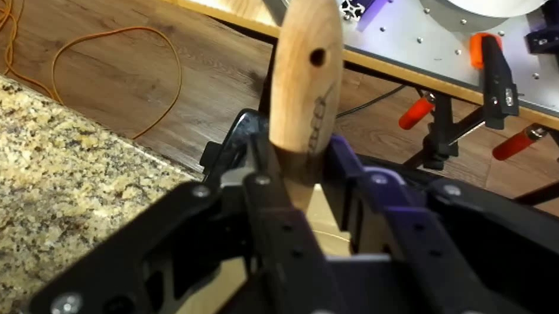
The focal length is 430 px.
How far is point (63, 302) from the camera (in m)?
0.082
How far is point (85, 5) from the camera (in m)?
1.554
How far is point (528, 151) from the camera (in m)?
1.371
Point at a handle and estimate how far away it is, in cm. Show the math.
Pixel: (305, 84)
Edge pixels: (270, 89), (338, 97)
Size in the image = sqrt((338 - 270)^2 + (97 - 89)^2) = 68 px
True size ≈ 2.3 cm
Depth = focal length * true size / size in the image = 430 * 2.3 / 68 = 14.5 cm
